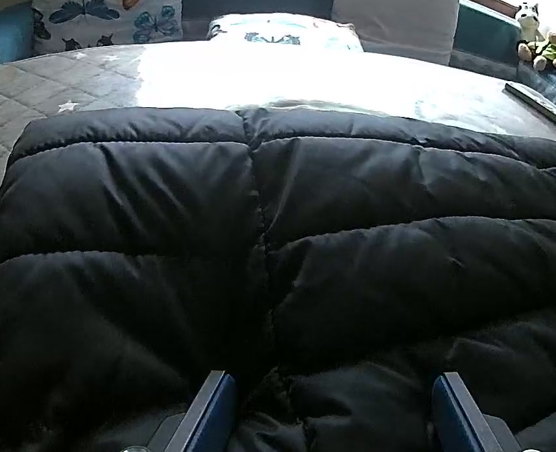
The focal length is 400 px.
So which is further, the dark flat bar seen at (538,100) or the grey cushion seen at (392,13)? the grey cushion
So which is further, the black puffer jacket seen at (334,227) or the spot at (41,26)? the spot at (41,26)
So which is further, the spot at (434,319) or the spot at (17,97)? the spot at (17,97)
